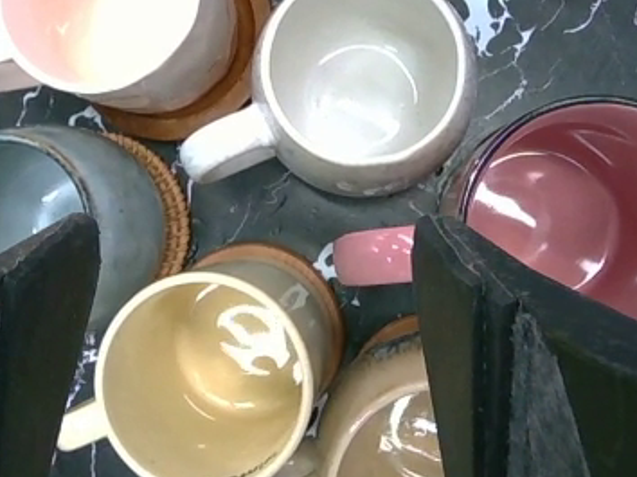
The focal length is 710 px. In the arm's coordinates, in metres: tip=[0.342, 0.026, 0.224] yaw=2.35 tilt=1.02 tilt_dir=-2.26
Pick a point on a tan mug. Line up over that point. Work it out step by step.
Tan mug: at (216, 360)
Going straight down, the gripper lands at: (332, 233)
Error right in the picture ≈ -0.056 m
Error up in the picture ≈ -0.061 m
Picture right, in the arm's axes = (cos(yaw), sin(yaw)) = (cos(2.35), sin(2.35)) = (-0.703, 0.711)
Picture up, in the arm's axes = (-sin(yaw), cos(yaw)) = (-0.711, -0.703)
Move = error right * picture right + error up * picture up = -0.056 * (-0.703, 0.711) + (-0.061) * (-0.711, -0.703) = (0.083, 0.003) m
Target = tip + move = (0.342, 0.026) + (0.083, 0.003) = (0.425, 0.029) m
Distance to move = sqrt(0.083^2 + 0.003^2) = 0.083 m
Lined up before the move (within 0.02 m)? 0.083 >= 0.02, so no
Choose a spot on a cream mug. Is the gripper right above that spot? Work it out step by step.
Cream mug: at (114, 9)
Going straight down, the gripper lands at: (332, 233)
Error right in the picture ≈ -0.100 m
Error up in the picture ≈ 0.107 m
Picture right, in the arm's axes = (cos(yaw), sin(yaw)) = (cos(2.35), sin(2.35)) = (-0.703, 0.711)
Picture up, in the arm's axes = (-sin(yaw), cos(yaw)) = (-0.711, -0.703)
Move = error right * picture right + error up * picture up = -0.100 * (-0.703, 0.711) + 0.107 * (-0.711, -0.703) = (-0.006, -0.146) m
Target = tip + move = (0.342, 0.026) + (-0.006, -0.146) = (0.336, -0.120) m
Distance to move = sqrt((-0.006)^2 + (-0.146)^2) = 0.146 m
Lined up (within 0.02 m)? 0.146 >= 0.02, so no
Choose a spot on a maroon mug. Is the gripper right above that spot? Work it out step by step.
Maroon mug: at (605, 193)
Going straight down, the gripper lands at: (332, 233)
Error right in the picture ≈ 0.126 m
Error up in the picture ≈ 0.017 m
Picture right, in the arm's axes = (cos(yaw), sin(yaw)) = (cos(2.35), sin(2.35)) = (-0.703, 0.711)
Picture up, in the arm's axes = (-sin(yaw), cos(yaw)) = (-0.711, -0.703)
Move = error right * picture right + error up * picture up = 0.126 * (-0.703, 0.711) + 0.017 * (-0.711, -0.703) = (-0.101, 0.078) m
Target = tip + move = (0.342, 0.026) + (-0.101, 0.078) = (0.241, 0.104) m
Distance to move = sqrt((-0.101)^2 + 0.078^2) = 0.128 m
Lined up (within 0.02 m)? 0.128 >= 0.02, so no
